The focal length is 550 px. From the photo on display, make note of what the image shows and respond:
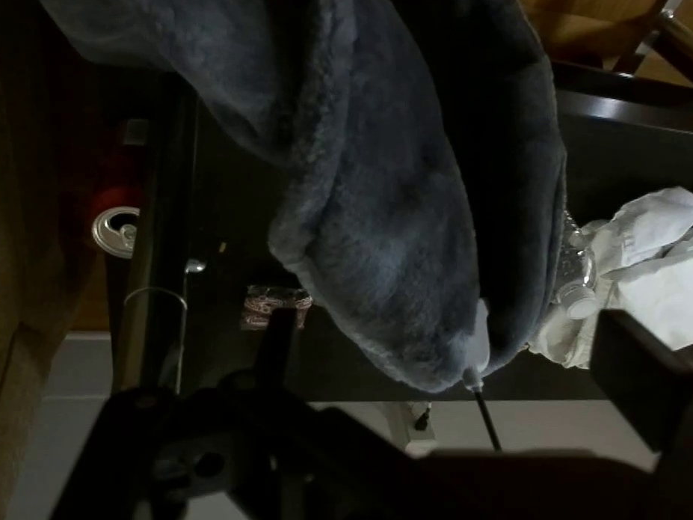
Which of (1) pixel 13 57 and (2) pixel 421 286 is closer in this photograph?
(2) pixel 421 286

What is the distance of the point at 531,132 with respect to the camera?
0.390 meters

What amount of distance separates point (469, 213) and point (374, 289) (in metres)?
0.056

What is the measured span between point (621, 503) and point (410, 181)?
11.3 cm

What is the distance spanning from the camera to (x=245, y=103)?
15.4 cm

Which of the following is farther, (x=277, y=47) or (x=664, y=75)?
(x=664, y=75)

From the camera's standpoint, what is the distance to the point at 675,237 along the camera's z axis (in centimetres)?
63.9

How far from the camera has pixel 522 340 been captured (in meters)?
0.316

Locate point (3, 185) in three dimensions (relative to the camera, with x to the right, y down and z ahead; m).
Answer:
(-0.377, -0.081, 0.598)

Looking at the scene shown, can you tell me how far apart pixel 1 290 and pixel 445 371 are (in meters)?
0.649

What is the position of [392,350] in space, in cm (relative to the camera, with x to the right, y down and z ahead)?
(1.6, 3.1, 19.0)

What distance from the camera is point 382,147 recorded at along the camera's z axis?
0.546ft

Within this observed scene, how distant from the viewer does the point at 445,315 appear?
0.184 meters

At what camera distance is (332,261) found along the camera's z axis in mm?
164

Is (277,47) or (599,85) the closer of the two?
(277,47)

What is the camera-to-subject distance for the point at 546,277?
0.355 m

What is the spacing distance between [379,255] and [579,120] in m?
0.473

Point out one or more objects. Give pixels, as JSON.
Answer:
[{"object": "thin dark hook", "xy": [488, 424]}]
